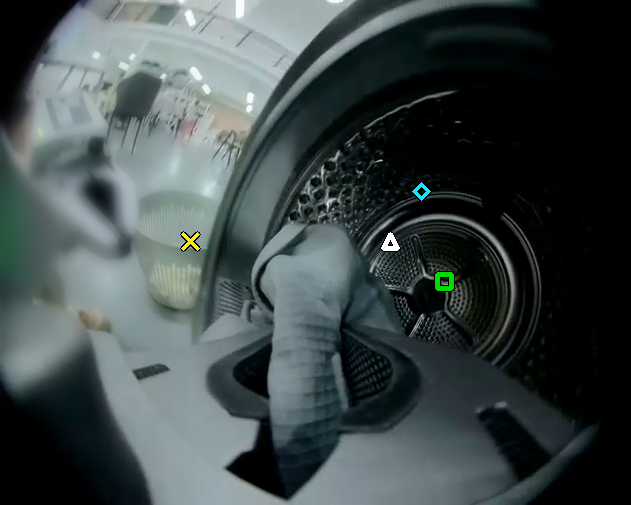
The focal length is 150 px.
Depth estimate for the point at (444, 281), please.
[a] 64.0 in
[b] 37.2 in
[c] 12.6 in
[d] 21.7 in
c

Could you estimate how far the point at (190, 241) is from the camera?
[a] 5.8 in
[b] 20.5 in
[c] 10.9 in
b

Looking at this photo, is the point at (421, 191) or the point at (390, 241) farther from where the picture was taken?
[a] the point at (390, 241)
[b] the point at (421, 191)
a

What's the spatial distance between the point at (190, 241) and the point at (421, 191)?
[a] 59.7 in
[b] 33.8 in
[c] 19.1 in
b

